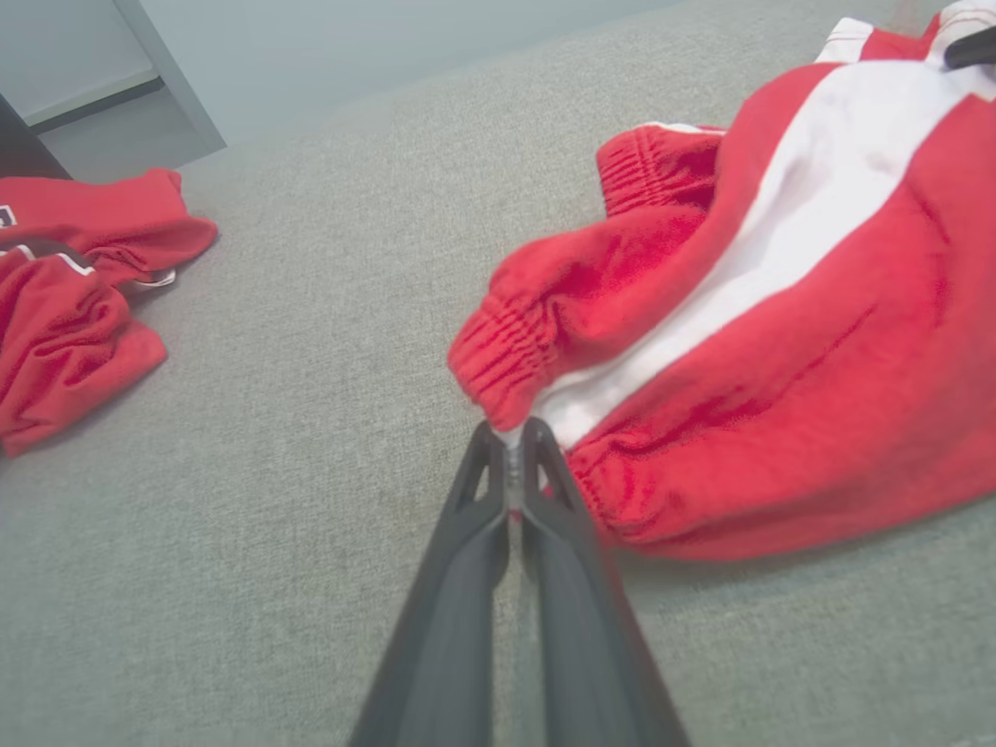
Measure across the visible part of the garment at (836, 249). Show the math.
True span ≈ 12.4 cm
Edges: (768, 83), (944, 509)
Span in pixels = sqrt((944 - 768)^2 + (509 - 83)^2) = 461 px
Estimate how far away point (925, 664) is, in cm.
11.3
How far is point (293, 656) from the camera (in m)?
0.138
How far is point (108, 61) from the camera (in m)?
2.248
